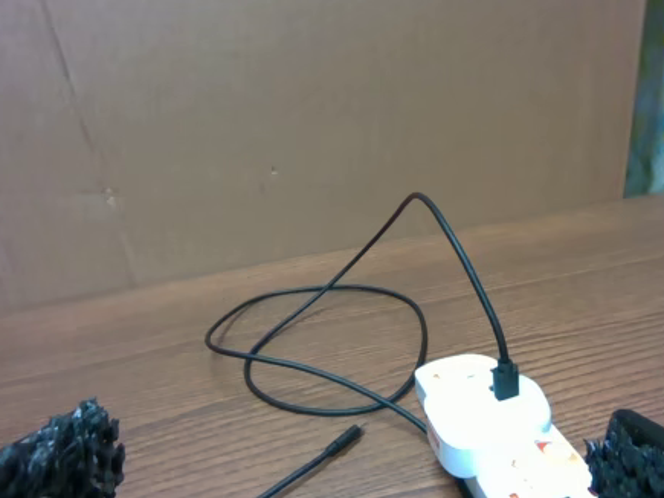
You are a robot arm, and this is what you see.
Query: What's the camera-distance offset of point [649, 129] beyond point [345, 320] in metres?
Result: 0.14 metres
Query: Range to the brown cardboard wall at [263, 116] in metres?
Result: 0.57 metres
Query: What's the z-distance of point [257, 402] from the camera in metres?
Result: 0.39 metres
